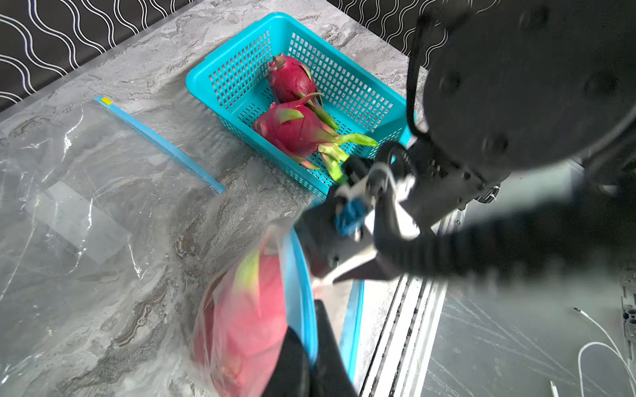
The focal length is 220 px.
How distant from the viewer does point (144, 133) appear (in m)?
0.404

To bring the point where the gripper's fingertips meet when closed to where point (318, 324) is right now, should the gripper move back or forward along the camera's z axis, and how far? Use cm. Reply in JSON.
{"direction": "back", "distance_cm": 1.9}

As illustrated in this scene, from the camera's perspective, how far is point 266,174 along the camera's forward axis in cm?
43.3

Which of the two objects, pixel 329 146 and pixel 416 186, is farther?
pixel 329 146

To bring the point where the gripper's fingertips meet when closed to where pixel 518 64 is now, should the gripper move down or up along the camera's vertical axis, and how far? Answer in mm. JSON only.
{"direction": "up", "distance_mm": 91}

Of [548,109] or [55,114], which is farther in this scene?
[55,114]

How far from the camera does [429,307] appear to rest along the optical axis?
40.9 centimetres

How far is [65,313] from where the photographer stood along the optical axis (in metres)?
0.297

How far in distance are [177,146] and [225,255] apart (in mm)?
210

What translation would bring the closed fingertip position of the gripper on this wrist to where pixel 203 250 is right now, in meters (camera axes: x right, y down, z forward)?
(-0.179, 0.046, 0.265)

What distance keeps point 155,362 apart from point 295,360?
1.182ft

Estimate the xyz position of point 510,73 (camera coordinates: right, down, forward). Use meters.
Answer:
(0.071, -0.038, 0.080)

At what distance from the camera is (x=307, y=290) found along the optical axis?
0.083 metres

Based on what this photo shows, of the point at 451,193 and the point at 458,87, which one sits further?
the point at 451,193

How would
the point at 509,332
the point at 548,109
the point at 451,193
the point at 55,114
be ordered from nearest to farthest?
the point at 548,109, the point at 451,193, the point at 55,114, the point at 509,332

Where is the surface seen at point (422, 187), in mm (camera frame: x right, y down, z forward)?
(79, 0, 161)

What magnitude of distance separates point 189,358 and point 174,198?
0.226m

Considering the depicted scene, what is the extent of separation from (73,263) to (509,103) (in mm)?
495

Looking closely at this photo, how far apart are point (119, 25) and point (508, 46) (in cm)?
65.9

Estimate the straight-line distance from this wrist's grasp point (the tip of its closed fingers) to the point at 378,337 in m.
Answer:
0.353

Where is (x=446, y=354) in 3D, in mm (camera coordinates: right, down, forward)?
(231, 272, 386)

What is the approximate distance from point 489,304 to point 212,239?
0.536m

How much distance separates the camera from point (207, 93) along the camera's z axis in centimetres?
38.4

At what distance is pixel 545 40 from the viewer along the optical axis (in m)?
0.073

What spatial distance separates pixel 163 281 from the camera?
1.097 feet

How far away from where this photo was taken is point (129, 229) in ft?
1.140

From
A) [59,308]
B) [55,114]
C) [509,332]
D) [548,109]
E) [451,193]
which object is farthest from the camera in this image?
[509,332]
